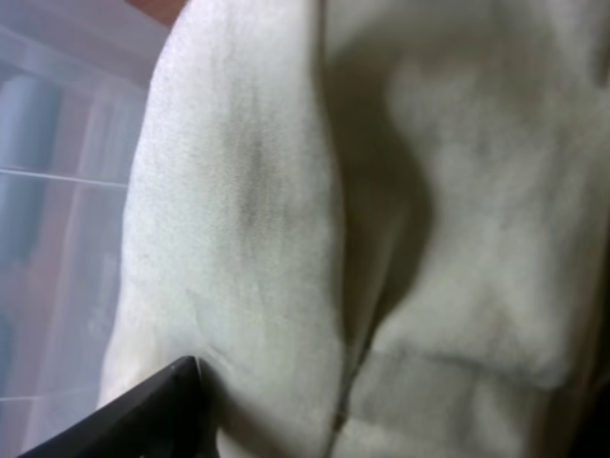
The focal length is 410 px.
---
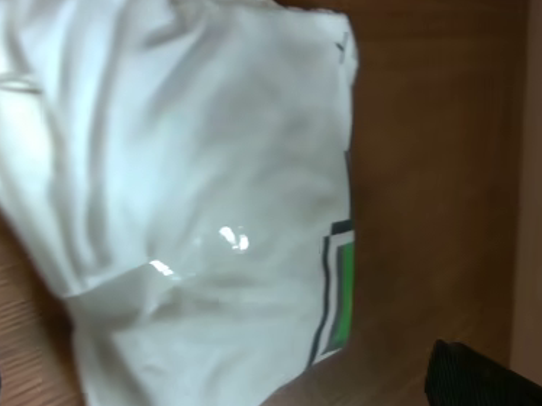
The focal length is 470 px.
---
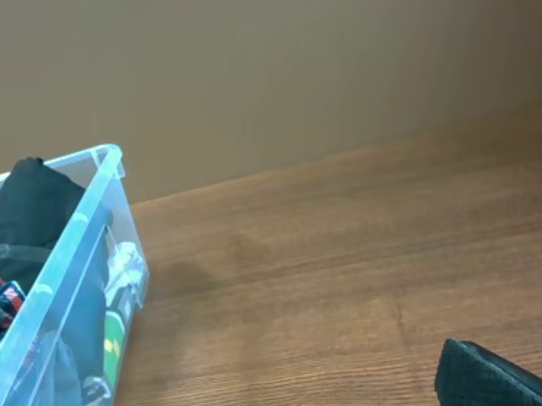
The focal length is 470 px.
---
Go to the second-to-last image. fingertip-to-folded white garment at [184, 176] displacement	1.3 cm to the left, 0.9 cm up, 7.3 cm forward.
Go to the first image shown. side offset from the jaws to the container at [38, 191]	25.7 cm to the left.
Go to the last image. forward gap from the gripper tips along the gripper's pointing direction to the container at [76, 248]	18.4 cm.
